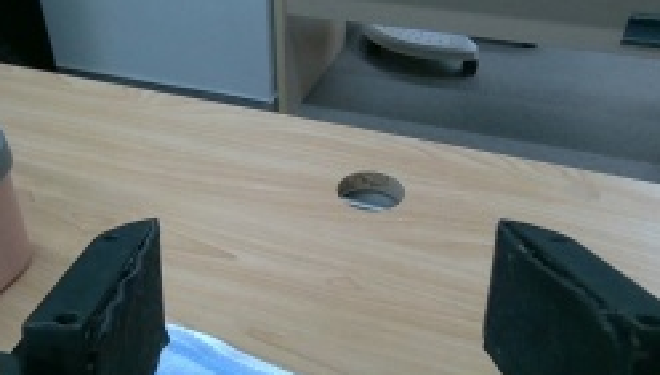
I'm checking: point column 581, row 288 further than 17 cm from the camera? No
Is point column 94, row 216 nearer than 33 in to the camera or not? Yes
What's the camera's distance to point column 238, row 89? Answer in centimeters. Roughly 163.0 cm
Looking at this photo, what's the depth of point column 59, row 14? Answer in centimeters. Roughly 162.4 cm
